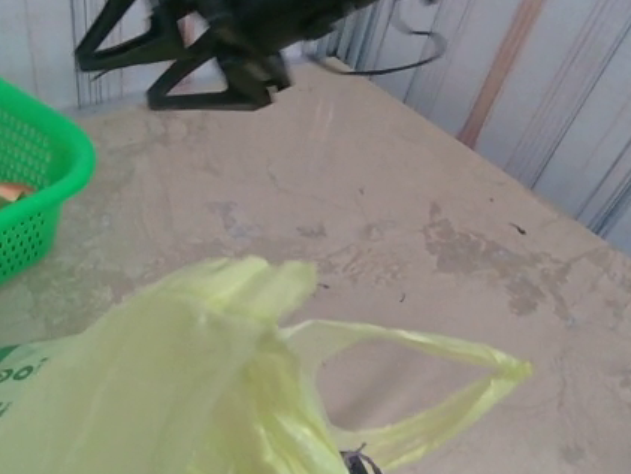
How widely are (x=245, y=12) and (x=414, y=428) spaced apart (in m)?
0.32

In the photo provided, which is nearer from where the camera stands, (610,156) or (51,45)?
(51,45)

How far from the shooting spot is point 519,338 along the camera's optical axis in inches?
21.54

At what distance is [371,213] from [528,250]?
7.31 inches

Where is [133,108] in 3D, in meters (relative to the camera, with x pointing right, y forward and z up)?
(-0.208, 0.681, 0.147)

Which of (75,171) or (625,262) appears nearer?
(75,171)

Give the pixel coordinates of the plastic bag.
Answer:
[192, 419]

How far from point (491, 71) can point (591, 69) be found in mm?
132

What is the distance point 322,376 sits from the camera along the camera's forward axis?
463 mm

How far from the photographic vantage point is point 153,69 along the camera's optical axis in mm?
735

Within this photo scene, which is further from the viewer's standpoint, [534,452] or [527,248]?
[527,248]

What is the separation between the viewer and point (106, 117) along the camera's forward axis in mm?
655

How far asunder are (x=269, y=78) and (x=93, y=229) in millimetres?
242

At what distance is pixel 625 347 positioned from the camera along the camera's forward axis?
1.883ft

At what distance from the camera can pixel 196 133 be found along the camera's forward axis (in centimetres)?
67.2

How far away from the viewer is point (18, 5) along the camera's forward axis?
1.890ft

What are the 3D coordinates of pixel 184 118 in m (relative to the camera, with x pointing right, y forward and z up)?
(-0.152, 0.690, 0.136)

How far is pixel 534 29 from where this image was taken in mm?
750
